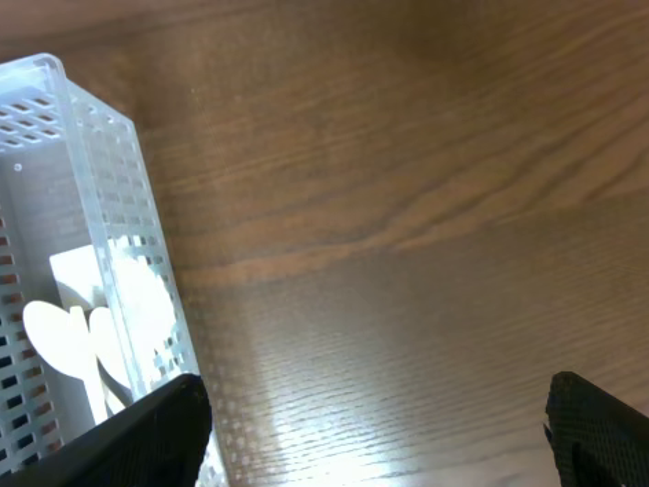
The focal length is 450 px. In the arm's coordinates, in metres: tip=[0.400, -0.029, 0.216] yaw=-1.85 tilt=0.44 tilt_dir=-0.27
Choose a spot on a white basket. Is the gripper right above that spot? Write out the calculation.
White basket: at (41, 190)
Going straight down, the gripper lands at: (372, 298)
Error right in the image ≈ -0.241 m
Error up in the image ≈ 0.076 m
Image right, in the arm's axes = (cos(yaw), sin(yaw)) = (cos(-1.85), sin(-1.85)) = (-0.276, -0.961)
Image up, in the arm's axes = (-sin(yaw), cos(yaw)) = (0.961, -0.276)
Move = error right × image right + error up × image up = -0.241 × (-0.276, -0.961) + 0.076 × (0.961, -0.276) = (0.140, 0.211) m
Goal = tip + move = (0.400, -0.029) + (0.140, 0.211) = (0.540, 0.182) m
Distance to move = √(0.140² + 0.211²) = 0.253 m
Lined up (within 0.02 m)? 0.253 ≥ 0.02, so no
